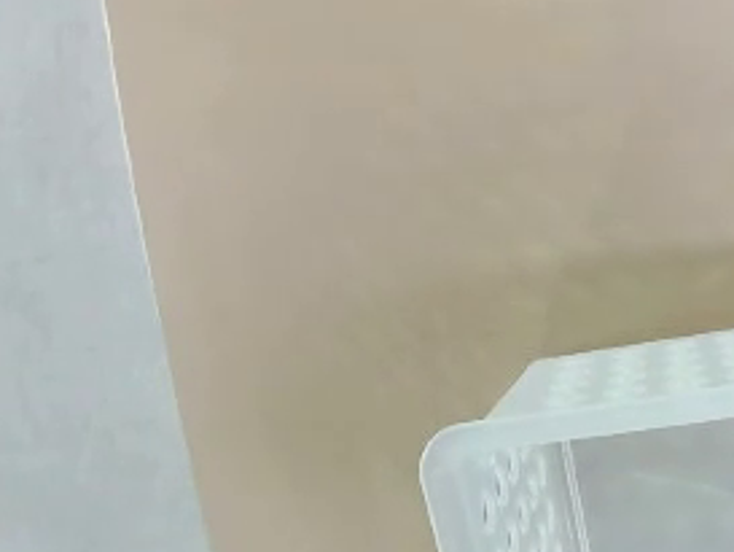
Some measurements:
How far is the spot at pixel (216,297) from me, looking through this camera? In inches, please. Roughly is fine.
10in
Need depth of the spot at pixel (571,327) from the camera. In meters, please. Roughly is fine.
0.23m
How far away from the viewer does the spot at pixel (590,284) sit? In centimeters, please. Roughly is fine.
23cm
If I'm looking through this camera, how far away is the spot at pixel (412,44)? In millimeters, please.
227mm
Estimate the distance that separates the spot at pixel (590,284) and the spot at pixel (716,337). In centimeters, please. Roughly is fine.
3cm
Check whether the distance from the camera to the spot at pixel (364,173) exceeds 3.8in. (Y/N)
Y
